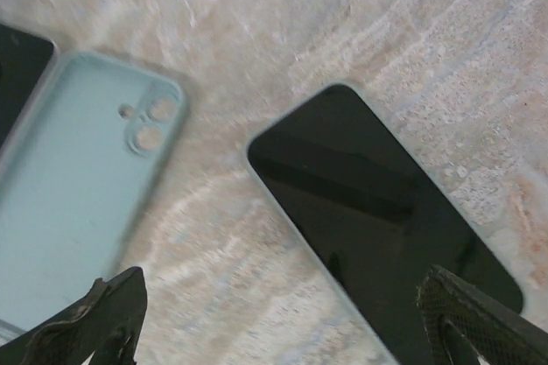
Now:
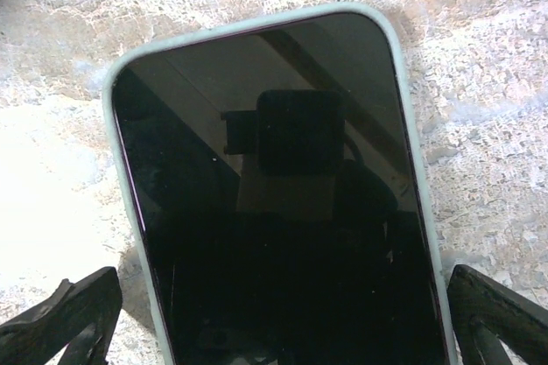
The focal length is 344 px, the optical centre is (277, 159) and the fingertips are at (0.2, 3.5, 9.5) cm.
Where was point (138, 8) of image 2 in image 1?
[237, 123]
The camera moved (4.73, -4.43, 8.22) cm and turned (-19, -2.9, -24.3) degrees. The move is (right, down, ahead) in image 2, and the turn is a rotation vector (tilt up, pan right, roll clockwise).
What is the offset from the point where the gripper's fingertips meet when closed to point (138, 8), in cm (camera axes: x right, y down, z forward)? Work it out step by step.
In image 1: (237, 123)
Lens distortion: small
With the camera's turn undone = (237, 123) rotated by (19, 2.9, 24.3) degrees = (297, -9)
Disparity in x = 297 − 138 = 159 px
Pixels from centre = 297 − 277 = 20 px
Depth = (focal length × move right − pixels from centre × move ahead) / disparity = (344 × 4.73 − 20 × 8.22) / 159 = (1627.12 − 164.4) / 159 = 1462.72 / 159 = 9.2 cm
Right of the camera = (x − centre x) × depth / focal length = (138 − 277) × 9.2 / 344 = -3.7 cm
Down from the camera = (y − centre y) × depth / focal length = (8 − 159) × 9.2 / 344 = -4.0 cm
From the fingertips = (right, down, depth) − fingertips = (-3.7, -4.0, 9.2) − (0.2, 3.5, 9.5) = (-3.9, -7.5, -0.3) cm
Would closing now pinch that exact spot? no
